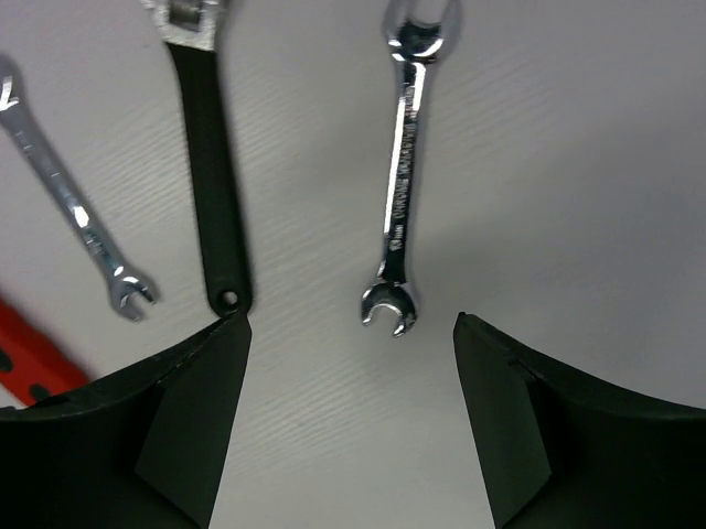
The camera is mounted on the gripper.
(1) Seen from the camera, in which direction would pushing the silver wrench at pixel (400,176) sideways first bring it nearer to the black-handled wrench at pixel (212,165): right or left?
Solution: Left.
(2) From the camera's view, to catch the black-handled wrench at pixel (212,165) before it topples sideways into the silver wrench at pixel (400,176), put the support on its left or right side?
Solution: Right.
